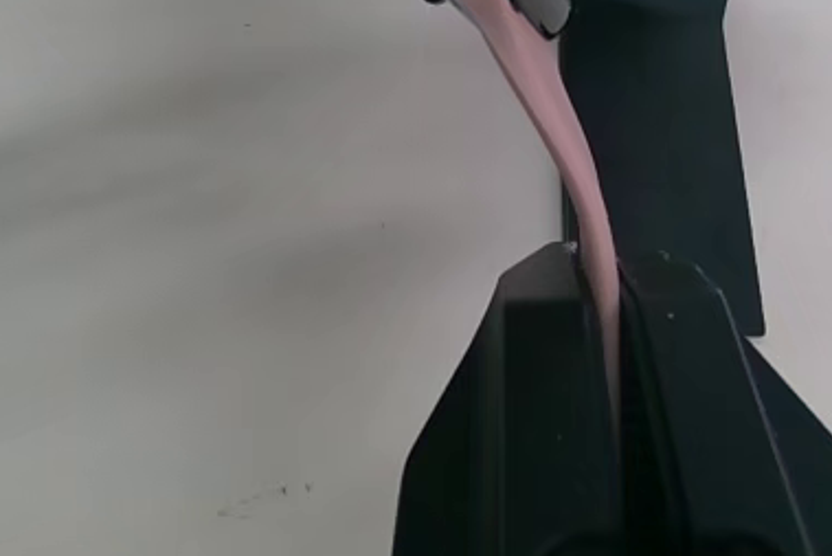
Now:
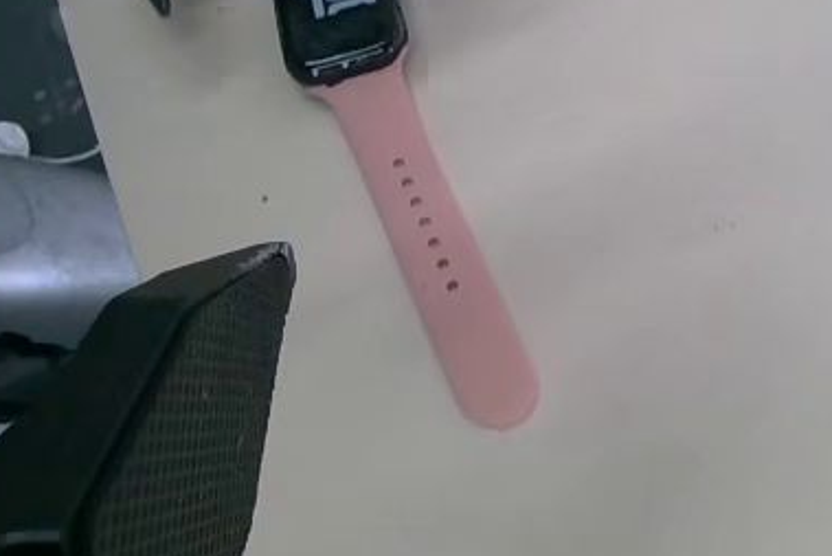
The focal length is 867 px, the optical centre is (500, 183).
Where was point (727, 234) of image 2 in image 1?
[293, 507]
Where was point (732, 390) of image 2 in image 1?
out of view
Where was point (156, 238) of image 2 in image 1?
out of view
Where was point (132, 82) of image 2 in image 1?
out of view
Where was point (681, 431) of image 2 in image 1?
out of view
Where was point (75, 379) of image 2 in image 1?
on the gripper
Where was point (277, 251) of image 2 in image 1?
on the gripper
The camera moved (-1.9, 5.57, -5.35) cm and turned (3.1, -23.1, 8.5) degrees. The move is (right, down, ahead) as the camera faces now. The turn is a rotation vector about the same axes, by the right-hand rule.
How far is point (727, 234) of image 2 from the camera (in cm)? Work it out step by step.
In image 1: (293, 507)
Lens distortion: small
Without the rotation = (293, 507) rotated by (-3.1, 23.1, -8.5) degrees = (701, 562)
Disparity in y = 562 - 234 = 328 px
Pixels from centre = 562 - 183 = 379 px
Depth = (focal length * move down - pixels from centre * move ahead) / disparity = (867 * 5.57 - 379 * (-5.35)) / 328 = (4829.19 - (-2027.65)) / 328 = 6856.84 / 328 = 20.9 cm
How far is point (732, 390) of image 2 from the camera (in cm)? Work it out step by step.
In image 1: out of view, so can't triangulate
Depth ~ 19.0 cm
